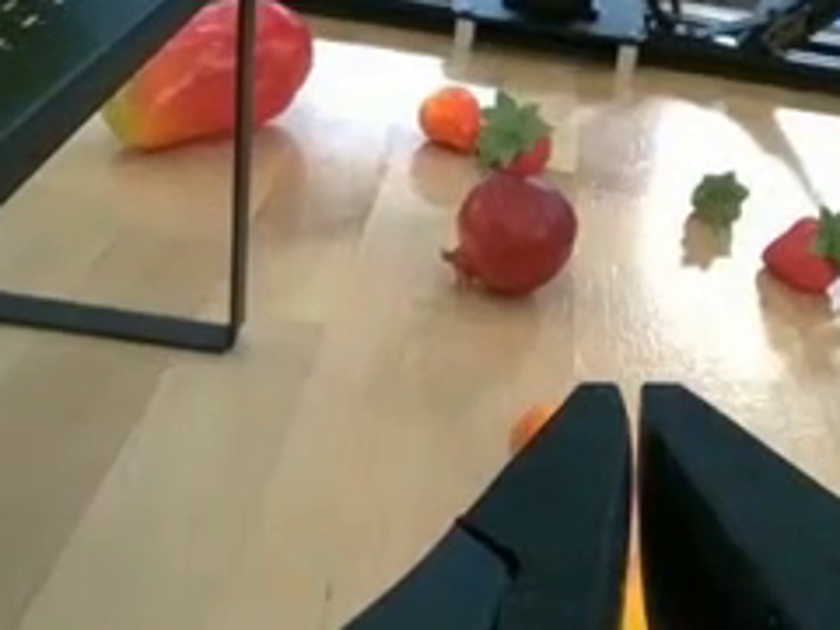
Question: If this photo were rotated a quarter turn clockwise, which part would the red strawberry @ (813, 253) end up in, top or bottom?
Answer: bottom

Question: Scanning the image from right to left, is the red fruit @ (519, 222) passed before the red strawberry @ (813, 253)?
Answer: no

